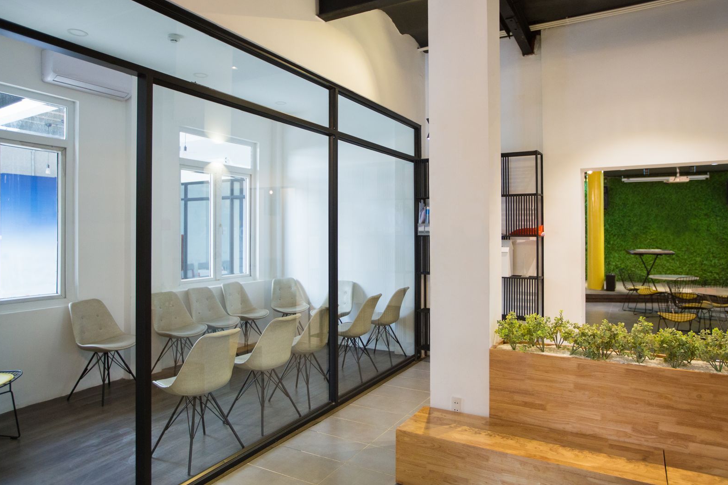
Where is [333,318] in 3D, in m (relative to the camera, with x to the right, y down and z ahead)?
(-0.28, 0.71, 4.45)

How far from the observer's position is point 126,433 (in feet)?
12.7

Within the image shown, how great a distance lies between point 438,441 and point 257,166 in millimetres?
2271

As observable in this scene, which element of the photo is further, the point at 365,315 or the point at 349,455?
the point at 365,315

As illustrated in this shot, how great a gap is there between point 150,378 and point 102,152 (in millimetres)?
3002

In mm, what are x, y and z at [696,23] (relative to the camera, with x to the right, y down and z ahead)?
(3493, -2304, 4710)

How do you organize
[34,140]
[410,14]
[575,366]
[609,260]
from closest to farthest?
1. [575,366]
2. [34,140]
3. [410,14]
4. [609,260]

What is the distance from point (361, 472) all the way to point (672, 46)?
5192 millimetres

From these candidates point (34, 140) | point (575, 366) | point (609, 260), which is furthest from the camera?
point (609, 260)

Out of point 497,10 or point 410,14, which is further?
point 410,14

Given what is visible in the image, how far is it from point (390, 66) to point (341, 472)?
4.28 meters

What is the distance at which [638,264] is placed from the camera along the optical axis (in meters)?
12.4

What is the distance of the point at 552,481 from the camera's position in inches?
101

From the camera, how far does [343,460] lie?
3395 mm

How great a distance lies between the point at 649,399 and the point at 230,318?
2.75 metres

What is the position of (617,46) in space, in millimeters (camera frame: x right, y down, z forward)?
(2854, -2208, 5090)

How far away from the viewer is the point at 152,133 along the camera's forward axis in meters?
2.81

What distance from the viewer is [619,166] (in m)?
5.11

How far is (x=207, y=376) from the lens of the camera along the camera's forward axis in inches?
126

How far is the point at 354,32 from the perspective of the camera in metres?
4.72

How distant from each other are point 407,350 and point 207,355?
126 inches

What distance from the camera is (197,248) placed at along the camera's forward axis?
123 inches

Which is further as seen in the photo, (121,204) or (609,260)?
(609,260)
